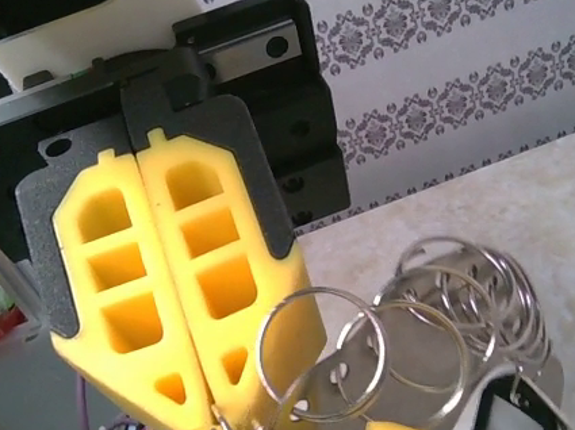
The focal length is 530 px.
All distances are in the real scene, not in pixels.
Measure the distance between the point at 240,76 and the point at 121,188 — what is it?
0.052 metres

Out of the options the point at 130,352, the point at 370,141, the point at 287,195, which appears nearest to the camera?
the point at 130,352

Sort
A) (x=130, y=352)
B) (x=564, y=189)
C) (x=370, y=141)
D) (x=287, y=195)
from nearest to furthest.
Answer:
(x=130, y=352), (x=287, y=195), (x=564, y=189), (x=370, y=141)

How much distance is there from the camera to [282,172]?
161mm

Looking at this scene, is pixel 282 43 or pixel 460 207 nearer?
pixel 282 43

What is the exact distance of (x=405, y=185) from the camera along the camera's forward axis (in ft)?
2.590

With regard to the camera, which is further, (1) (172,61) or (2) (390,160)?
(2) (390,160)

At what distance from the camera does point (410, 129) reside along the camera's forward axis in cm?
75.3

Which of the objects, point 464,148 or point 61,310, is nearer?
point 61,310

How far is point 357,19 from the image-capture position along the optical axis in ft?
2.216

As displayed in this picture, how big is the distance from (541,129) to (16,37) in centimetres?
80.0

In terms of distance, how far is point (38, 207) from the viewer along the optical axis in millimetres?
113

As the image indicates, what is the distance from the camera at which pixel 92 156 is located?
11.9 cm

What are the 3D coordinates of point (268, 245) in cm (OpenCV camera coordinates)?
(-0.4, 0.6, 10.3)

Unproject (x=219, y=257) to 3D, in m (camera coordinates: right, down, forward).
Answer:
(-0.013, 0.008, 0.103)

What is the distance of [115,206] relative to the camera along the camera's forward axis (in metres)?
0.114

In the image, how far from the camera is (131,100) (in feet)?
0.403

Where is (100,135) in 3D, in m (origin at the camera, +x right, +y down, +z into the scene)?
(-0.042, -0.018, 0.122)

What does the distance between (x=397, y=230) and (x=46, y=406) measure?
0.457m

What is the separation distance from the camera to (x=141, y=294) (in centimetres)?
10.2

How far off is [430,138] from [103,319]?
0.716 m

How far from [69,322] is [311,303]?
47mm
